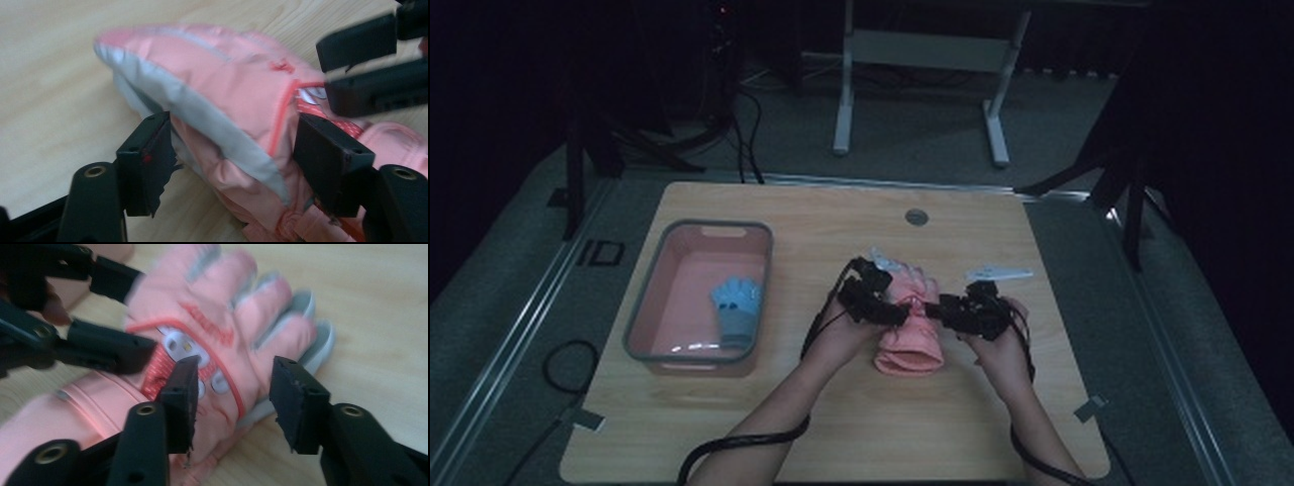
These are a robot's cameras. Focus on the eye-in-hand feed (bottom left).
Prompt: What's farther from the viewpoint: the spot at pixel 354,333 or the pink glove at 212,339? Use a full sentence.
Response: From the camera's viewpoint, the farther of the spot at pixel 354,333 and the pink glove at 212,339 is the spot at pixel 354,333.

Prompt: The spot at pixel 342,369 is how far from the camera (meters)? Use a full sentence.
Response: The spot at pixel 342,369 has a depth from the camera of 0.163 m.

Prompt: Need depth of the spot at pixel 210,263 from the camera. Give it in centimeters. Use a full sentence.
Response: The range from the camera to the spot at pixel 210,263 is 13.5 cm.

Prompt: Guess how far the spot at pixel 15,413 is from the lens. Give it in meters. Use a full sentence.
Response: From the viewpoint of this photo, the spot at pixel 15,413 is 0.225 m away.

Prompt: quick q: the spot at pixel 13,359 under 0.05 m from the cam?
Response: no

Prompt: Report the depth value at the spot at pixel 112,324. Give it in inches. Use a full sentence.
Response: From where the picture was taken, the spot at pixel 112,324 is about 10.3 in away.

